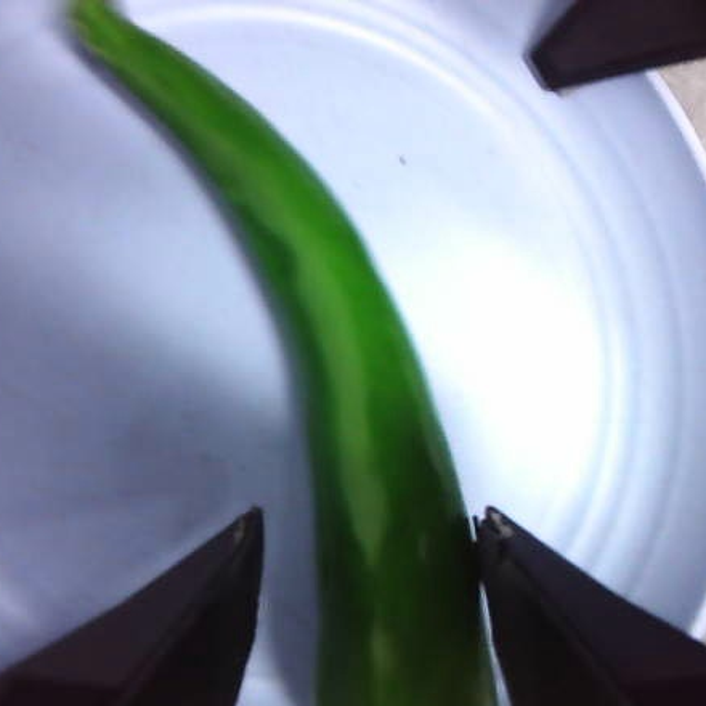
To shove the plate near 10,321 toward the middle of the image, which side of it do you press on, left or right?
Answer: left
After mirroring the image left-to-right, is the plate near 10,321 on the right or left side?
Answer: right
